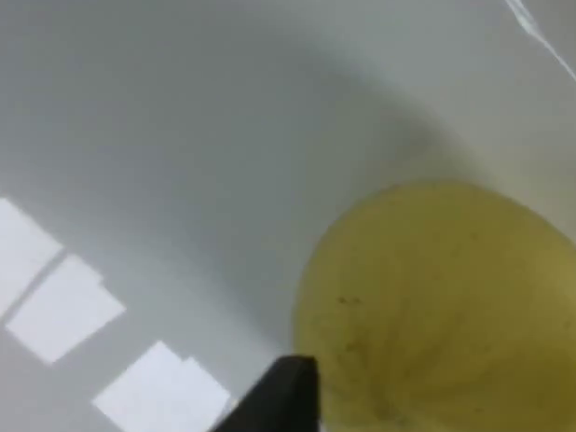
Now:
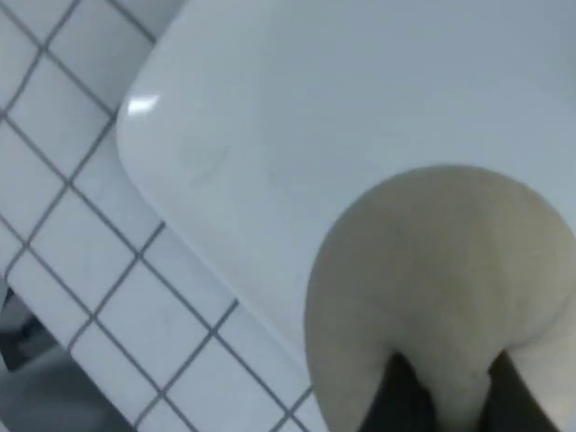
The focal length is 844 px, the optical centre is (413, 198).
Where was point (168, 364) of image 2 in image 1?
out of view
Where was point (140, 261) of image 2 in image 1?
out of view
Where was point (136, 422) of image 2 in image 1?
out of view
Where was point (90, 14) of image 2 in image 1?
out of view
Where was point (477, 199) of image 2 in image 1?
moved
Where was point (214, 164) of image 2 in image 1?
out of view
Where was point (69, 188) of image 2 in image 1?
out of view
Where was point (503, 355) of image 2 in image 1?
on the gripper
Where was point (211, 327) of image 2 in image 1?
out of view
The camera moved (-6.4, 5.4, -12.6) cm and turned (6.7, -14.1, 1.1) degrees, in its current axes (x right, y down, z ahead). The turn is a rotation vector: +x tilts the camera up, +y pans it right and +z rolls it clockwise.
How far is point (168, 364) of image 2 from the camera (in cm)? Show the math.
In image 1: out of view, so can't triangulate
Estimated depth ≈ 38.3 cm
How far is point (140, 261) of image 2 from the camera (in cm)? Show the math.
In image 1: out of view, so can't triangulate
Estimated depth ≈ 38.6 cm
